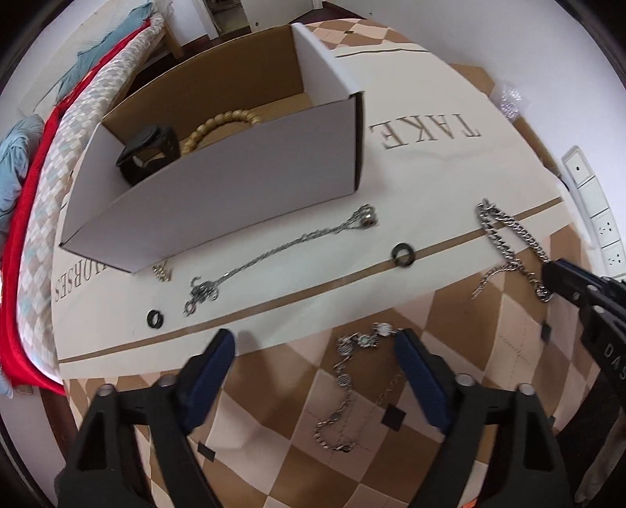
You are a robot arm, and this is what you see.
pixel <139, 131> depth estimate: 14 centimetres
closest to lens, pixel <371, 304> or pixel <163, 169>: Pixel <163, 169>
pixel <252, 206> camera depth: 12 centimetres
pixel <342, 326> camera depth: 12 centimetres
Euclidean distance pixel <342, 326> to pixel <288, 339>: 3 centimetres
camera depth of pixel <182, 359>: 13 centimetres
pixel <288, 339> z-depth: 13 centimetres
